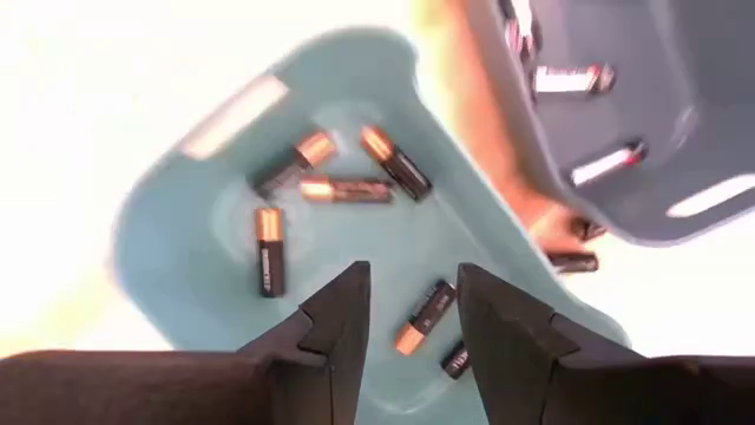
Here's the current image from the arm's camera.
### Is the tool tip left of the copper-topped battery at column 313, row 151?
no

